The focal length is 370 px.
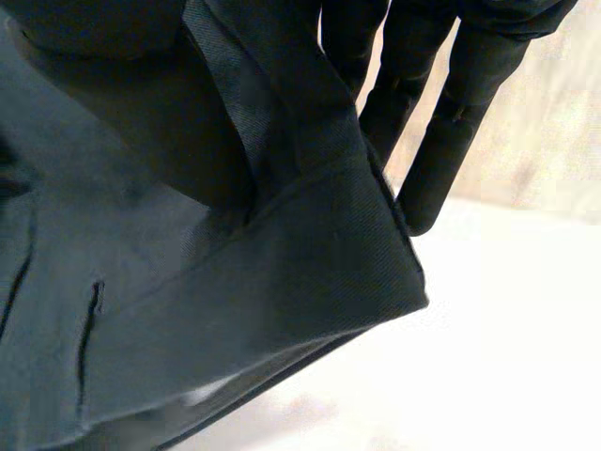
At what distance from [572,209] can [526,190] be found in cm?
6.9

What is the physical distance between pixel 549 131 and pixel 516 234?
0.523ft

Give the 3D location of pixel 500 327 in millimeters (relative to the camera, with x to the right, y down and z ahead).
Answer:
(240, 124, 435)

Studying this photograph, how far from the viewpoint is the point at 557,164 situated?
55.1 centimetres

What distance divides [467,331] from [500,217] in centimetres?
26.6

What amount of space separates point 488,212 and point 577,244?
5.13 inches

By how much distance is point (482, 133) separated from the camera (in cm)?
58.3

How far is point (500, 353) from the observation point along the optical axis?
0.410 metres

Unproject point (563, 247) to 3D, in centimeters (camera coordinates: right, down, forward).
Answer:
(39.3, 3.7, 54.0)

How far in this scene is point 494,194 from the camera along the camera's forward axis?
607mm

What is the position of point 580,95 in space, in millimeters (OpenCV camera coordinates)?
(395, -177, 510)

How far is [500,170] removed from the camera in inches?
23.24

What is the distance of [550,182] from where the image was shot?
0.563 m

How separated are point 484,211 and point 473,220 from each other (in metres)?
0.037

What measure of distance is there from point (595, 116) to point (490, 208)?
187 millimetres

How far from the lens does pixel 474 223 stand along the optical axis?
599mm

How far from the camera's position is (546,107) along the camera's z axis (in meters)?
0.533

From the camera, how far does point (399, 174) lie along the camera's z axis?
26.41 inches
